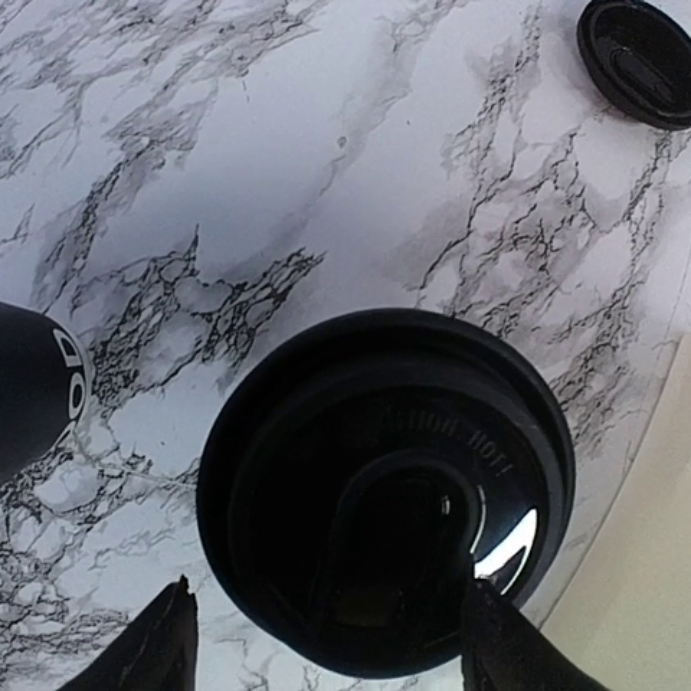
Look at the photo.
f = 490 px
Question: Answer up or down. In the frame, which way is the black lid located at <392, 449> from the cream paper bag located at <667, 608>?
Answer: up

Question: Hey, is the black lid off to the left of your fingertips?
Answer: no

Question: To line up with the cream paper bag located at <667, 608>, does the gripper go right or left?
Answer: right

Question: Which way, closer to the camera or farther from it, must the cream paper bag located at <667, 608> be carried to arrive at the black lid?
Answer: closer

